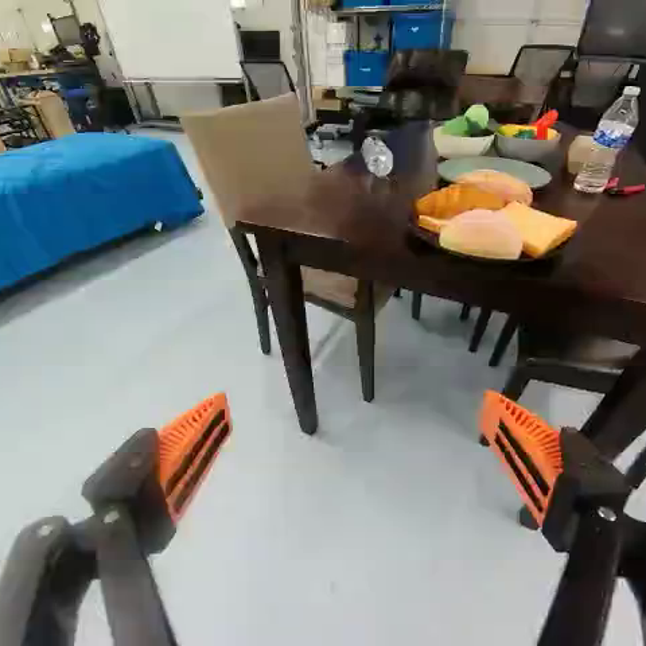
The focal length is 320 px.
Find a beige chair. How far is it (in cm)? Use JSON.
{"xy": [250, 154], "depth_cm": 83.2}
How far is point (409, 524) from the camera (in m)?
0.82
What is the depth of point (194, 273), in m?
1.75
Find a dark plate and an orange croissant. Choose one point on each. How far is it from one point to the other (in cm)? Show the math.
Dark plate: at (525, 260), depth: about 44.2 cm
Orange croissant: at (450, 202), depth: about 50.6 cm
Offset across the image: about 13.6 cm
Depth offset = 50.6 - 44.2 = 6.4 cm
Total distance = sqrt(offset across the image^2 + depth offset^2) = sqrt(13.6^2 + 6.4^2) = 15.0 cm
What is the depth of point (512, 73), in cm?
262.2
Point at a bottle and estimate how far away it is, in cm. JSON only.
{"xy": [608, 139], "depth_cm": 61.6}
